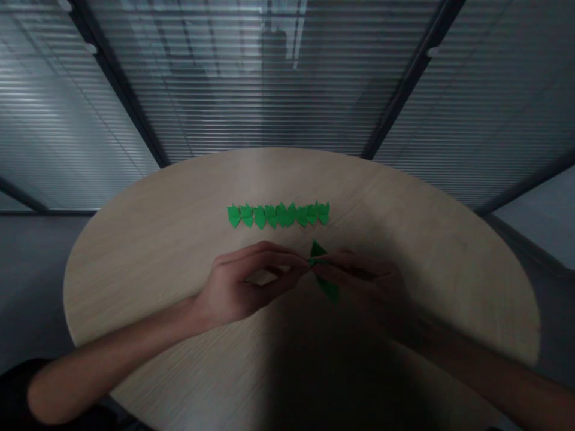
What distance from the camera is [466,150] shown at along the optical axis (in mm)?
1070

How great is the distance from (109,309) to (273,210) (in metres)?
0.329

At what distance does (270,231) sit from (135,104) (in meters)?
0.997

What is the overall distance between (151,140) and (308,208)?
98.0 centimetres

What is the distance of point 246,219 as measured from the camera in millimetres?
387

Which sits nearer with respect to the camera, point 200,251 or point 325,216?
point 200,251

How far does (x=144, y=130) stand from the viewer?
0.805m

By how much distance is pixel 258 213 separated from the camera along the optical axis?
0.395 m

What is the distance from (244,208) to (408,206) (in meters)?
0.390

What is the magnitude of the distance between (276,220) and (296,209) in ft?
0.178

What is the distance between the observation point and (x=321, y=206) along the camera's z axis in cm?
41.9

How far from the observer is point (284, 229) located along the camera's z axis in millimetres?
386

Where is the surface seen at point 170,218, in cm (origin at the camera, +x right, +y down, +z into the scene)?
(-24.6, 1.0, 36.8)

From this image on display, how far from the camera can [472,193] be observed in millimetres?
1263

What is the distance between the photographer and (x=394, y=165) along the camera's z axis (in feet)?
3.660

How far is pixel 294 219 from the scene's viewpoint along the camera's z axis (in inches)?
15.88

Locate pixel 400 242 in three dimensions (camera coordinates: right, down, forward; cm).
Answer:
(21.6, 6.9, 39.2)

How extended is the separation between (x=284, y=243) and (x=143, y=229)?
28.2cm

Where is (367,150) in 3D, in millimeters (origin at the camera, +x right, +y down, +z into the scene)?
(416, -456, 1045)
